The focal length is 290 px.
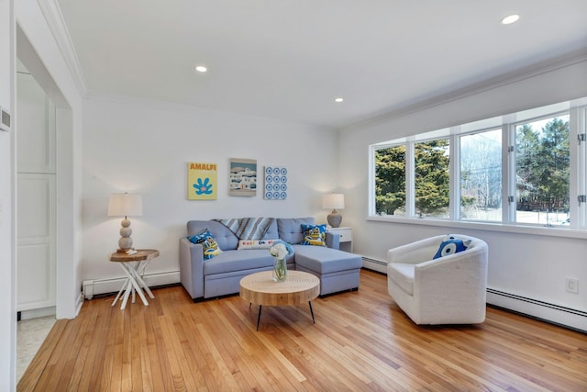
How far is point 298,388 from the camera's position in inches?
71.3

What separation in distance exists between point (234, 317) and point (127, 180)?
2.22 metres

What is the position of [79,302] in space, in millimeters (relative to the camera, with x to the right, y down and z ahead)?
(-2316, 1151, 3129)

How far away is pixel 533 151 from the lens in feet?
10.0

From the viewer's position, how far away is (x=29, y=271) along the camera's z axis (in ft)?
9.26

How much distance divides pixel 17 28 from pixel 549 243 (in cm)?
433

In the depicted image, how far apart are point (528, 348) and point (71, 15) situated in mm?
4220

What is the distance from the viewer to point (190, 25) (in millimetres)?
2152

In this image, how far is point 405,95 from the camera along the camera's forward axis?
3.61 meters

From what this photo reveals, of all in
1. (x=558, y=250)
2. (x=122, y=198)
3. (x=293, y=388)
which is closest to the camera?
(x=293, y=388)

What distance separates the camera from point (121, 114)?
365 centimetres

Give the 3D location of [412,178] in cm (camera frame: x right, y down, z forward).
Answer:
(180, -26, 439)

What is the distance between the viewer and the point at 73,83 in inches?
116

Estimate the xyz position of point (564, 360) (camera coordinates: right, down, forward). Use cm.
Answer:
(198, 120, 212)

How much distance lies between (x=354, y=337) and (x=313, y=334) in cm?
35

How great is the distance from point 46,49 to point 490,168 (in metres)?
4.33

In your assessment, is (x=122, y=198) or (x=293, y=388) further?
(x=122, y=198)

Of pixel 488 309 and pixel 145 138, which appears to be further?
pixel 145 138

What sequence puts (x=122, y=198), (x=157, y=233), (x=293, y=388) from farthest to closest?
1. (x=157, y=233)
2. (x=122, y=198)
3. (x=293, y=388)

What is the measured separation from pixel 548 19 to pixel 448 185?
2.14m

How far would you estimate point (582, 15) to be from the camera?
6.60 ft

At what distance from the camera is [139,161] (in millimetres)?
3746

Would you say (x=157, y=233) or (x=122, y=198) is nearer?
(x=122, y=198)
